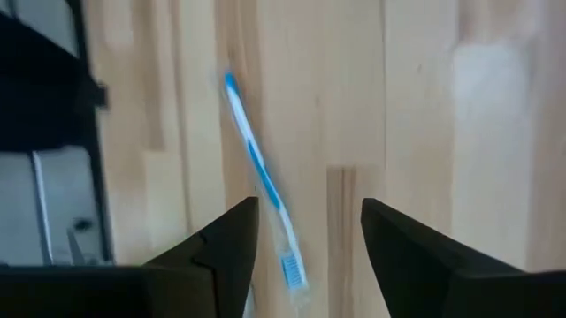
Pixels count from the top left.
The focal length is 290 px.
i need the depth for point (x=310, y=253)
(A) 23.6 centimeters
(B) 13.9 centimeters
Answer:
(A) 23.6 centimeters
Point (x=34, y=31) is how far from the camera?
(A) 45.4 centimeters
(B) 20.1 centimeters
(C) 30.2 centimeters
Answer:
(C) 30.2 centimeters
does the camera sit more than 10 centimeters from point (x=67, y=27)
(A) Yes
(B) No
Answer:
(A) Yes
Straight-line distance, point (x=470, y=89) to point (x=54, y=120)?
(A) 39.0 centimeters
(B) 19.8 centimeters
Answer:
(A) 39.0 centimeters
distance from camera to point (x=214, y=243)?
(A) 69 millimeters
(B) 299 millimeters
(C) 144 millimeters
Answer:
(A) 69 millimeters
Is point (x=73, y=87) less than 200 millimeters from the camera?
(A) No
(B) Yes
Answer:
(A) No
